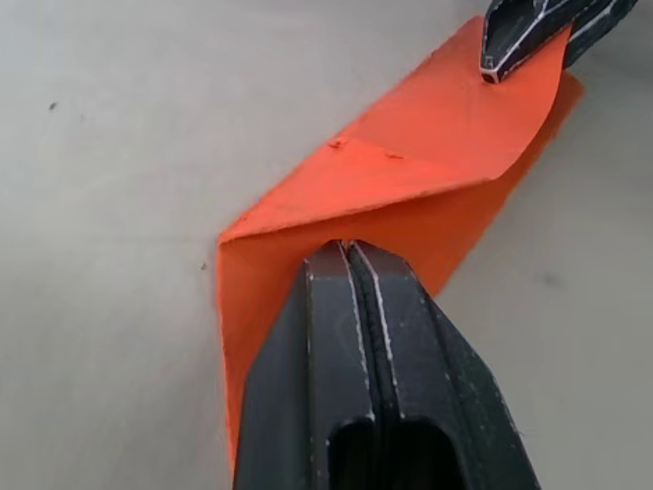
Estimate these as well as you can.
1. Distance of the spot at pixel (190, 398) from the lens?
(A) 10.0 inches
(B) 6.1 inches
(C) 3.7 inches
C
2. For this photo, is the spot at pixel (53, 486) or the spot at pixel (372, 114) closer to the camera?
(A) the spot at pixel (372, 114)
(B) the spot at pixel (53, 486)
B
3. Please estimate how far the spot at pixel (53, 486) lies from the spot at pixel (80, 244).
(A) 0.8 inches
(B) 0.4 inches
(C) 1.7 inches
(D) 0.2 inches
C
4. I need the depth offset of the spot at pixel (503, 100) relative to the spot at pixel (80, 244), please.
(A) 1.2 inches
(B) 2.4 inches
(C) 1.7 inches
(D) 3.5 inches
A
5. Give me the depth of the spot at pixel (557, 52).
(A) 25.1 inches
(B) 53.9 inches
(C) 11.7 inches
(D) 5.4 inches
D
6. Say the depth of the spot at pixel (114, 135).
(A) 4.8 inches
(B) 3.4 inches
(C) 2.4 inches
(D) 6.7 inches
A
